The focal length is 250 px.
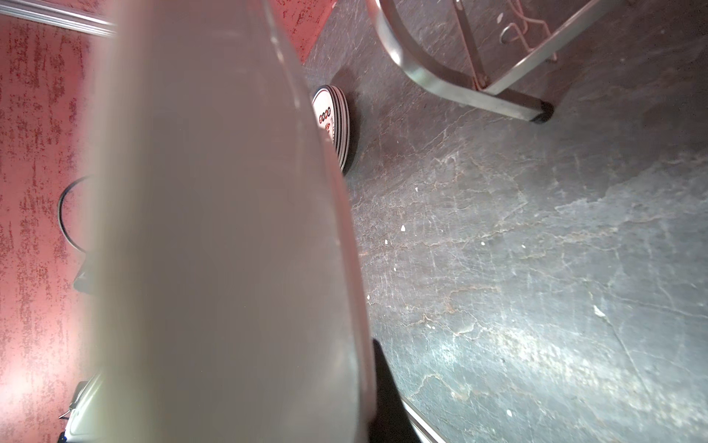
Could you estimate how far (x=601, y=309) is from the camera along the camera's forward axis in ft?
0.578

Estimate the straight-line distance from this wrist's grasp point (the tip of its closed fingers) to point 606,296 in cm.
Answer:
19.6

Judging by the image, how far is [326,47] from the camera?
61.5 centimetres

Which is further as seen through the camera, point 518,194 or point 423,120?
point 423,120

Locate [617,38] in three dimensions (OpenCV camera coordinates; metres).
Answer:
(0.180, -0.111, 0.166)

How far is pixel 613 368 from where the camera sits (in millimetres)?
171

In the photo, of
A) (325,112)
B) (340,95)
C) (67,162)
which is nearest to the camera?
(340,95)

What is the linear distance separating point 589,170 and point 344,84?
458 millimetres

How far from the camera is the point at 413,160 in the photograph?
34.3 centimetres

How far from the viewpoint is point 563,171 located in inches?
7.64

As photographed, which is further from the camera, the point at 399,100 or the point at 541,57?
the point at 399,100

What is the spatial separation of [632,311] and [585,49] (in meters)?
0.173

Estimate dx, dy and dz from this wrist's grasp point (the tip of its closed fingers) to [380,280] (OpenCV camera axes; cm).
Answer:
(5.2, 4.8, 32.4)

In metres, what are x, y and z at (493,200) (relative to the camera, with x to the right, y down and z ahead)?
(0.142, -0.015, 0.245)

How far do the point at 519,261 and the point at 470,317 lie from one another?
0.082m

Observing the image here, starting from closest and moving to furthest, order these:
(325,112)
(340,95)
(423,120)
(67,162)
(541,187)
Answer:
(541,187)
(423,120)
(340,95)
(325,112)
(67,162)

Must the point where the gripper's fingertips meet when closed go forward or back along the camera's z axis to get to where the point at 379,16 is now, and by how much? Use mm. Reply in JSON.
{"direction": "forward", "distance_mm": 56}

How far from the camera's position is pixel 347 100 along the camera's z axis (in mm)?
518

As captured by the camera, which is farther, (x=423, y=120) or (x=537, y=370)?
(x=423, y=120)

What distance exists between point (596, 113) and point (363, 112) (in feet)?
1.118

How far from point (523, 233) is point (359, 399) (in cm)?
22.0

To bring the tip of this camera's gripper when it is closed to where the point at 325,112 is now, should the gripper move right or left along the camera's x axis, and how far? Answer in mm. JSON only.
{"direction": "left", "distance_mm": 55}

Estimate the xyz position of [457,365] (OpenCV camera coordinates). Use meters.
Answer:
(0.125, 0.160, 0.287)

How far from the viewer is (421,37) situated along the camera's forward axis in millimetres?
326

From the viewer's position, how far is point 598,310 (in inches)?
6.99

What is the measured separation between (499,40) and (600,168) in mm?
143

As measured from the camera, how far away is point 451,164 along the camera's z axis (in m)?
0.288
